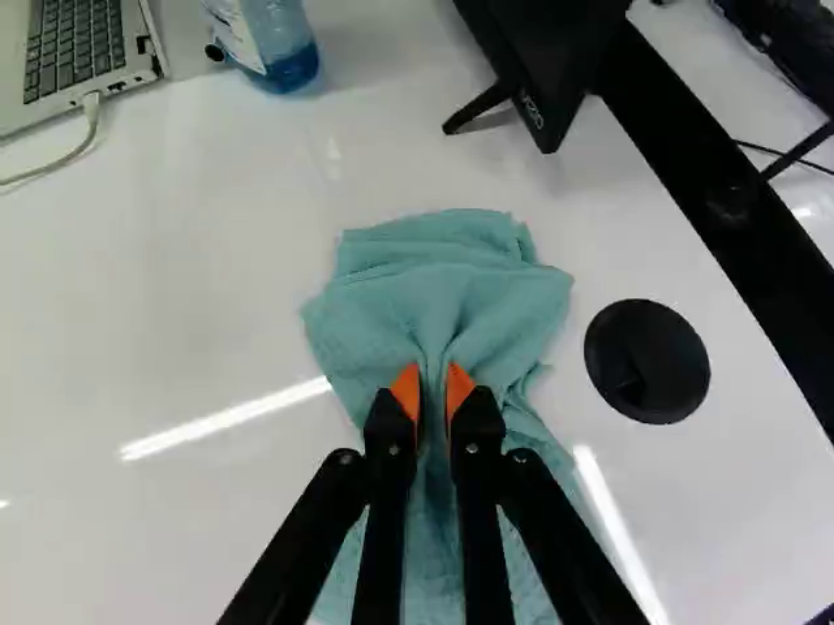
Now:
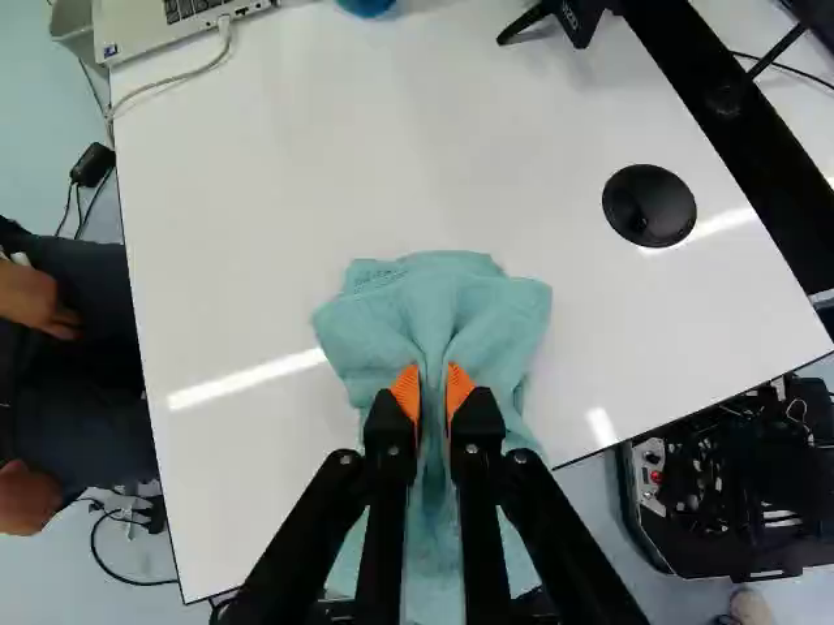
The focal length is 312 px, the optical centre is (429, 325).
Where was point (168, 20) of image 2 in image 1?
[25, 98]
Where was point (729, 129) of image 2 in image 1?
[737, 240]
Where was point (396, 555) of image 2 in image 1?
on the gripper
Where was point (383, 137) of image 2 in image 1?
[290, 260]
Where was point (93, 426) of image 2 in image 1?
out of view
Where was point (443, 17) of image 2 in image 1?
[378, 96]
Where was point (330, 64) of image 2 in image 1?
[226, 156]
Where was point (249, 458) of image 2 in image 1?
out of view
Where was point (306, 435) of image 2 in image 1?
out of view
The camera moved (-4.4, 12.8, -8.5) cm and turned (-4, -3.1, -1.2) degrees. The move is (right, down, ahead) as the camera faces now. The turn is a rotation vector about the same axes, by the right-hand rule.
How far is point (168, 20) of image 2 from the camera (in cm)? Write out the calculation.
Same point in image 1: (25, 98)
Lens distortion: too large to triangulate
Depth ≈ 35.6 cm
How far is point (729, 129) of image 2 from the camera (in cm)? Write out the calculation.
Same point in image 1: (737, 240)
Lens distortion: too large to triangulate
Depth ≈ 32.9 cm
